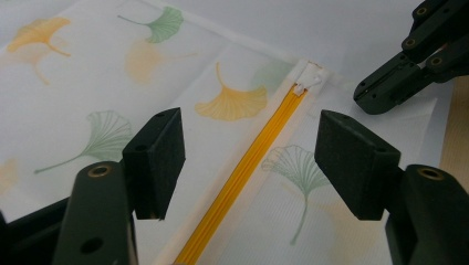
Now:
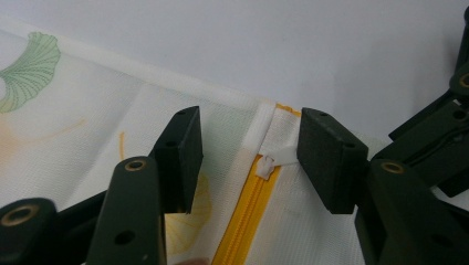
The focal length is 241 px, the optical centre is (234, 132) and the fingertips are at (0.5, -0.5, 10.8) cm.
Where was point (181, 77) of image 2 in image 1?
[253, 42]
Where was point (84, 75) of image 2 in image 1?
[196, 32]
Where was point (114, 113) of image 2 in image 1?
[213, 53]
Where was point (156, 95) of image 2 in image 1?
[238, 48]
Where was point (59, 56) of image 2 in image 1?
[182, 20]
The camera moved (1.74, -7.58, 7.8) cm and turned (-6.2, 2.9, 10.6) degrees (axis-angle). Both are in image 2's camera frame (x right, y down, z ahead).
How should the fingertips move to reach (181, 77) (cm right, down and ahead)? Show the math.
Same point in image 1: (253, 42)
Lens distortion: small
Corrected for the turn = (253, 42) rotated by (6.2, -2.9, -10.6) degrees = (221, 10)
Shift in y = 10 - 77 = -67 px
Pixels from centre = 10 - 132 = -122 px
Depth = (focal length * move down - pixels from centre * move ahead) / shift = (241 * (-7.58) - (-122) * 7.8) / (-67) = (-1826.78 - (-951.6)) / (-67) = -875.18 / (-67) = 13.1 cm
Right of the camera = (x - centre x) * depth / focal length = (181 - 234) * 13.1 / 241 = -2.9 cm
Down from the camera = (y - centre y) * depth / focal length = (77 - 132) * 13.1 / 241 = -3.0 cm
From the fingertips = (right, down, depth) - fingertips = (-2.9, -3.0, 13.1) - (0.5, -0.5, 10.8) = (-3.4, -2.5, 2.3) cm
Would closing now pinch that exact spot? no
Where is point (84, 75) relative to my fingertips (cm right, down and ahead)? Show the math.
Same point in image 1: (196, 32)
Lens distortion: small
Corrected for the turn = (196, 32) rotated by (6.2, -2.9, -10.6) degrees = (160, 9)
Shift in x = 160 - 84 = 76 px
Pixels from centre = 160 - 234 = -74 px
Depth = (focal length * move right - pixels from centre * move ahead) / shift = (241 * 1.74 - (-74) * 7.8) / 76 = (419.34 - (-577.2)) / 76 = 996.54 / 76 = 13.1 cm
Right of the camera = (x - centre x) * depth / focal length = (84 - 234) * 13.1 / 241 = -8.2 cm
Down from the camera = (y - centre y) * depth / focal length = (75 - 132) * 13.1 / 241 = -3.1 cm
From the fingertips = (right, down, depth) - fingertips = (-8.2, -3.1, 13.1) - (0.5, -0.5, 10.8) = (-8.7, -2.6, 2.3) cm
Would closing now pinch that exact spot? no
